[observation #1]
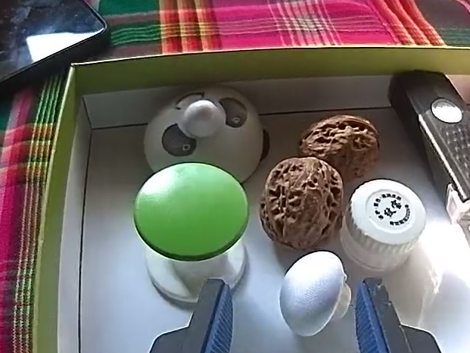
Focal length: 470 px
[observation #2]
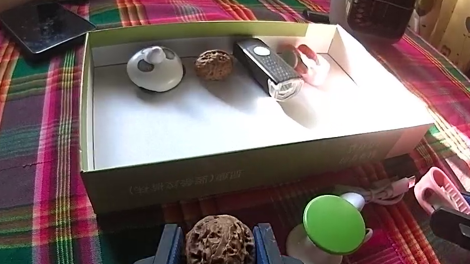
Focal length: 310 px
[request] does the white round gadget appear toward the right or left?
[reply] Left.
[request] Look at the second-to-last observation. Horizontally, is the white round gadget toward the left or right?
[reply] Right.
